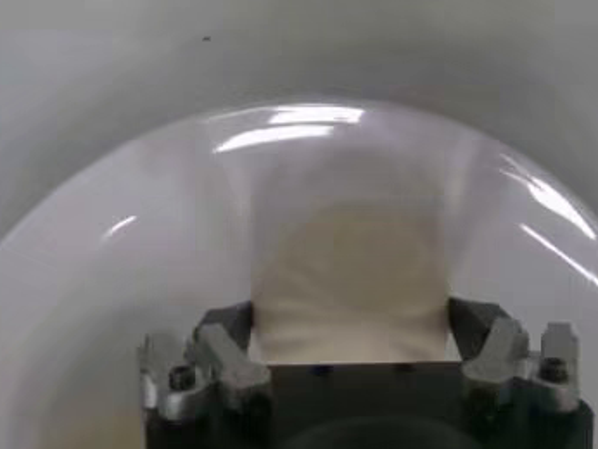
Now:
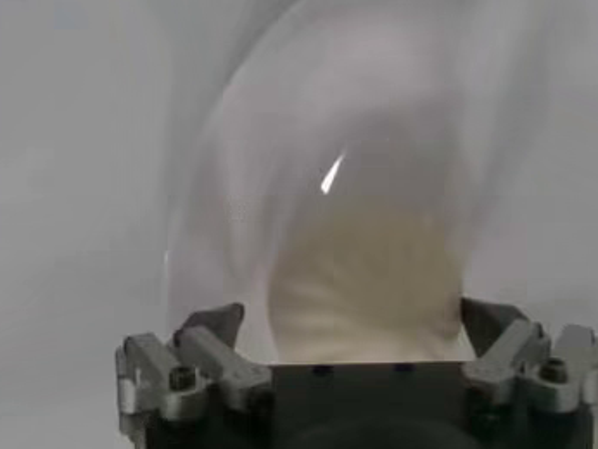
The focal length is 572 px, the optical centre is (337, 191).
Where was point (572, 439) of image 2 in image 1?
on the gripper
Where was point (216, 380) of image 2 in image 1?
on the gripper
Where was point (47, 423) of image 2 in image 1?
out of view
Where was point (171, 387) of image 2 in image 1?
on the gripper
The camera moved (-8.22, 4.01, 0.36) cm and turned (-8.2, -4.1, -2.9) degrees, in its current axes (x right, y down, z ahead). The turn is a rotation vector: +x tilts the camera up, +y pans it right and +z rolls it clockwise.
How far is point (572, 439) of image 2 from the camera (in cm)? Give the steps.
In image 1: it moves with the camera, so can't triangulate
Estimated depth ≈ 14.1 cm
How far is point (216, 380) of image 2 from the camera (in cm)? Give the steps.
In image 1: it moves with the camera, so can't triangulate
Estimated depth ≈ 15.9 cm
